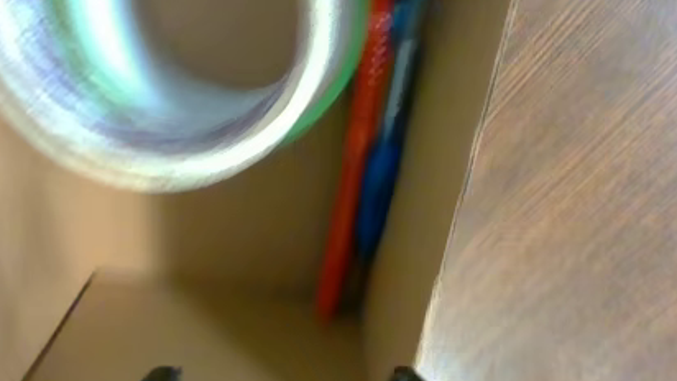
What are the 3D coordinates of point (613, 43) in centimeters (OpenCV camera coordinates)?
(10.4, -5.6, 21.3)

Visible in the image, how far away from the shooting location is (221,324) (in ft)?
0.757

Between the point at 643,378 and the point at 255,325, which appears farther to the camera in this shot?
the point at 643,378

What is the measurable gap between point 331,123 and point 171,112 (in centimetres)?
6.7

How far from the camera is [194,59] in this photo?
209 mm

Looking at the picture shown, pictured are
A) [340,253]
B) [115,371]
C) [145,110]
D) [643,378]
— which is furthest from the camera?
[643,378]

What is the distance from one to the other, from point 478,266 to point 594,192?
0.059 meters

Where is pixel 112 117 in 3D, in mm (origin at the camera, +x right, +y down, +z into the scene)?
(-71, -23, 162)

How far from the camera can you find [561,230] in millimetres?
249

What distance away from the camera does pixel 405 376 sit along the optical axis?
0.284ft

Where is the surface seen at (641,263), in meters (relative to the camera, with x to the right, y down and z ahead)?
(0.139, 0.034, 0.258)

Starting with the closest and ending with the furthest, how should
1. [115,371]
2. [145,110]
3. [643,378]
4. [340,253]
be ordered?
[145,110] → [115,371] → [340,253] → [643,378]

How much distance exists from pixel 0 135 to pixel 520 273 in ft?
0.797

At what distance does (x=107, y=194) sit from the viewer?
0.766 feet

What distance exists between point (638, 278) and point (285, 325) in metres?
0.168

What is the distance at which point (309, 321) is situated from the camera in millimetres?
242

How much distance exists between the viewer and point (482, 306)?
0.266 meters

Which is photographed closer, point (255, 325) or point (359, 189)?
point (359, 189)

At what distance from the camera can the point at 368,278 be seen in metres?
0.234

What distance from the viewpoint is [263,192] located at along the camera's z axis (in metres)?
0.235

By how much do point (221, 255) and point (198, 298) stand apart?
0.075 ft

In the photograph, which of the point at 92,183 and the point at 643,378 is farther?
the point at 643,378

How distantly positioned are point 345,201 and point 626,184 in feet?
0.404
